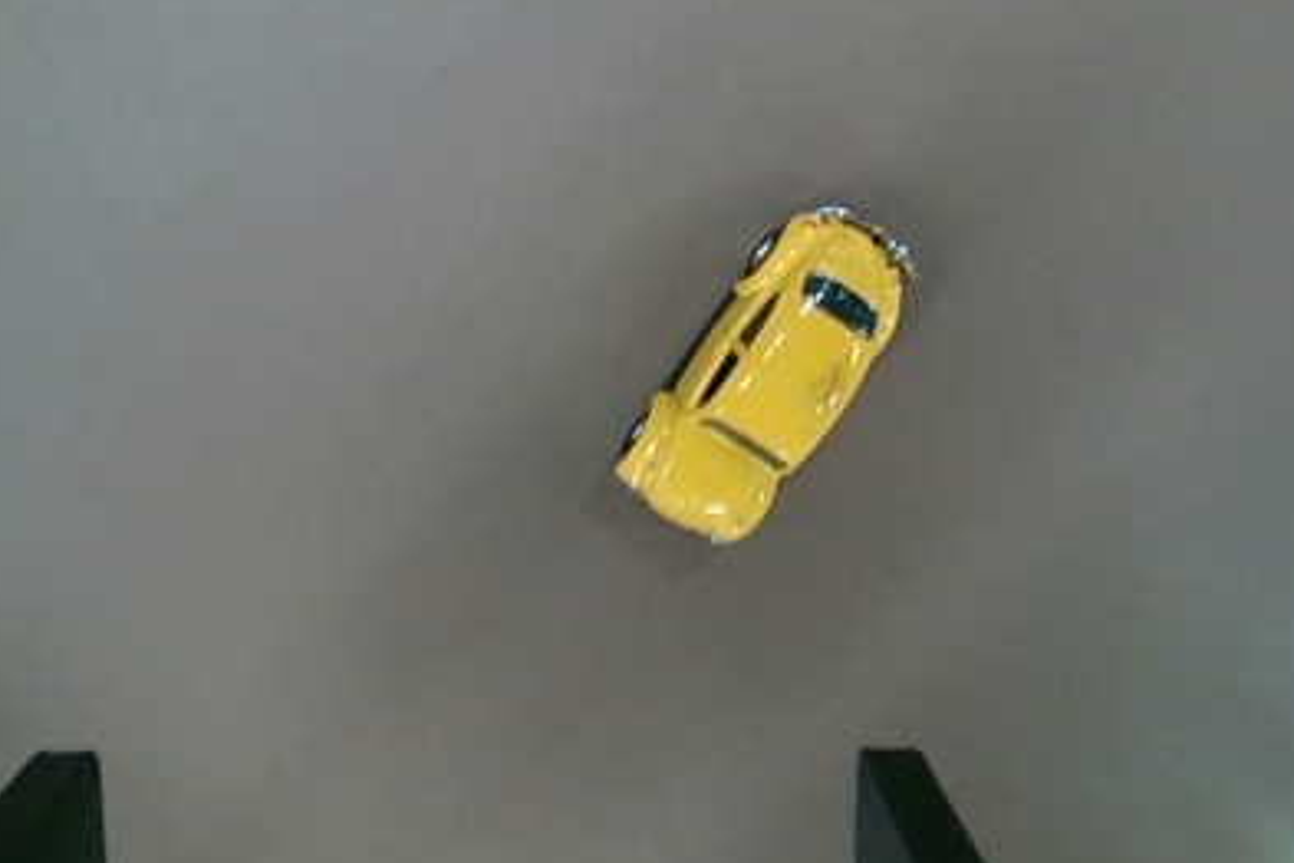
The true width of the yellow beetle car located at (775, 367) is 4.7 cm.
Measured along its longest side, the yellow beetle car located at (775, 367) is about 10.7 cm.
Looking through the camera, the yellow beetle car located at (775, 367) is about 36.6 cm away.
